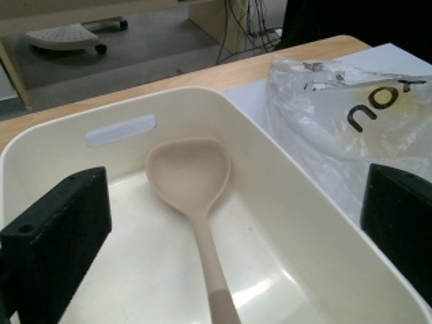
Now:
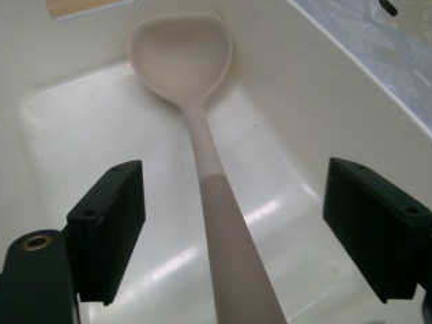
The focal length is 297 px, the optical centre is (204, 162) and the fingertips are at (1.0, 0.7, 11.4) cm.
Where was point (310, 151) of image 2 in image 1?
[297, 254]
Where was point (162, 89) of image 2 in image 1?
[173, 200]
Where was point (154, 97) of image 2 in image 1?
[166, 205]
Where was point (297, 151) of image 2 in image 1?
[287, 254]
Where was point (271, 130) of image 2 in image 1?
[265, 233]
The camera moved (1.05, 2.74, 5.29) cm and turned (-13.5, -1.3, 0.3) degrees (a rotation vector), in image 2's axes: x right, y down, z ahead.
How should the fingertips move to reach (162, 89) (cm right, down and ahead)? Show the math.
In image 1: (173, 200)
Lens distortion: small
Without the rotation = (173, 200) rotated by (13.5, 1.3, -0.3) degrees = (180, 130)
Shift in y = 130 - 89 = 41 px
Pixels from centre = 130 - 162 = -32 px
Depth = (focal length * move down - pixels from centre * move ahead) / shift = (297 * 2.74 - (-32) * 5.29) / 41 = (813.78 - (-169.28)) / 41 = 983.06 / 41 = 24.0 cm
Right of the camera = (x - centre x) * depth / focal length = (162 - 204) * 24.0 / 297 = -3.4 cm
Down from the camera = (y - centre y) * depth / focal length = (89 - 162) * 24.0 / 297 = -5.9 cm
From the fingertips = (right, down, depth) - fingertips = (-3.4, -5.9, 24.0) - (1.0, 0.7, 11.4) = (-4.4, -6.6, 12.6) cm
Would the fingertips close on that exact spot? no
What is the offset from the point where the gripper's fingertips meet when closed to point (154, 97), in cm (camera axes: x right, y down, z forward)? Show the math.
In image 1: (166, 205)
Lens distortion: small
Without the rotation = (166, 205) rotated by (13.5, 1.3, -0.3) degrees = (173, 135)
Shift in y = 135 - 97 = 38 px
Pixels from centre = 135 - 162 = -27 px
Depth = (focal length * move down - pixels from centre * move ahead) / shift = (297 * 2.74 - (-27) * 5.29) / 38 = (813.78 - (-142.83)) / 38 = 956.61 / 38 = 25.2 cm
Right of the camera = (x - centre x) * depth / focal length = (154 - 204) * 25.2 / 297 = -4.2 cm
Down from the camera = (y - centre y) * depth / focal length = (97 - 162) * 25.2 / 297 = -5.5 cm
From the fingertips = (right, down, depth) - fingertips = (-4.2, -5.5, 25.2) - (1.0, 0.7, 11.4) = (-5.2, -6.2, 13.8) cm
Would the fingertips close on that exact spot? no
